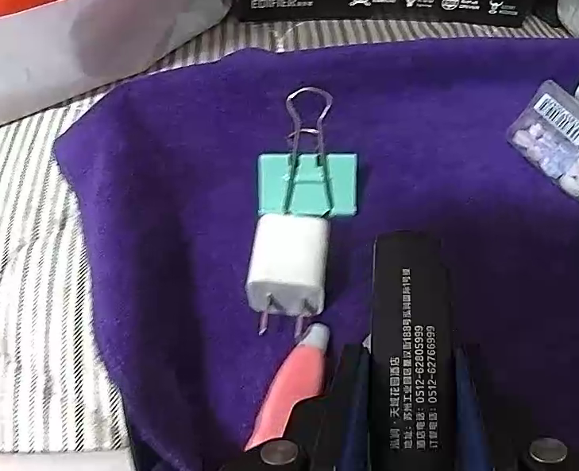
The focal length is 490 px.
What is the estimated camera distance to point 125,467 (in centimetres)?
15.8

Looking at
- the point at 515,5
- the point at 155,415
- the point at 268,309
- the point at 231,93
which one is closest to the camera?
the point at 155,415

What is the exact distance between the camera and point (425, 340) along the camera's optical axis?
0.357ft

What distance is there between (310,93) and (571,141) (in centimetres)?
12.9

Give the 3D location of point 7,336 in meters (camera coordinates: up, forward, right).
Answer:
(-0.043, 0.187, -0.128)

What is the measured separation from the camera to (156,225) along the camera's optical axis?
7.59 inches

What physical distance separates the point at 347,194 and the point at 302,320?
0.189 feet

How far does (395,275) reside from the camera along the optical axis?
0.394 ft

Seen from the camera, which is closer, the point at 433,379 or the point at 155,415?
the point at 433,379

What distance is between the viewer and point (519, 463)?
0.220 ft

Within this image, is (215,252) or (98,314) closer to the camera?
(98,314)

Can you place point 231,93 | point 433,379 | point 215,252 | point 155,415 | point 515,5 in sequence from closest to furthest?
1. point 433,379
2. point 155,415
3. point 215,252
4. point 231,93
5. point 515,5

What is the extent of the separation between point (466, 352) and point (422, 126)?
15.9 cm

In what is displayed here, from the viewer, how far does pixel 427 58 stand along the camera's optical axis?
232 mm

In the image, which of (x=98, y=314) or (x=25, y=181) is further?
(x=25, y=181)

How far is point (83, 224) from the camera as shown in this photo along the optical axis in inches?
7.15

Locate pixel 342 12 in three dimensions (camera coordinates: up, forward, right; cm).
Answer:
(14.6, 29.6, 2.9)

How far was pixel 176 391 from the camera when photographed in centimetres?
15.4

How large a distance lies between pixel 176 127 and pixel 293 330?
10.6 cm

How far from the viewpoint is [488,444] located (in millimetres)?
73

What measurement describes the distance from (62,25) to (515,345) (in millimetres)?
247

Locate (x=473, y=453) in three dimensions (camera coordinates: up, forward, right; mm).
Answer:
(-41, 80, 33)

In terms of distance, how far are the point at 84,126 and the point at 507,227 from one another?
196 mm
